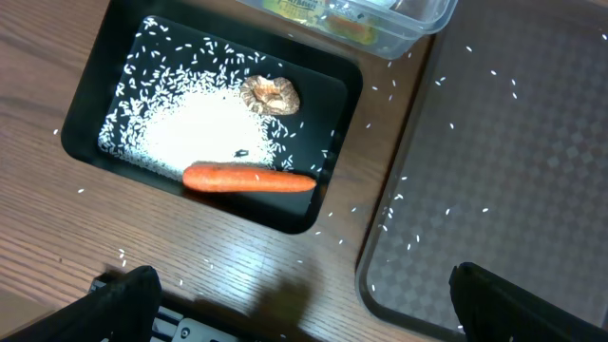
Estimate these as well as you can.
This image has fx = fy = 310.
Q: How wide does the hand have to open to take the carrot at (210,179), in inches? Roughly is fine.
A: 1 inch.
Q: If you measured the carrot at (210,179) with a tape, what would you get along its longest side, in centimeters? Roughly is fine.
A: 14 centimeters.
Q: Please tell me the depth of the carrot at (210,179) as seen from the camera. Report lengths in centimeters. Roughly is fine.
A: 32 centimeters.
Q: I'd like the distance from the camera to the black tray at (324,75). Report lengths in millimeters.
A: 349 millimeters.
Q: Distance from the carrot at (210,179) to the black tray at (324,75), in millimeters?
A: 170 millimeters.
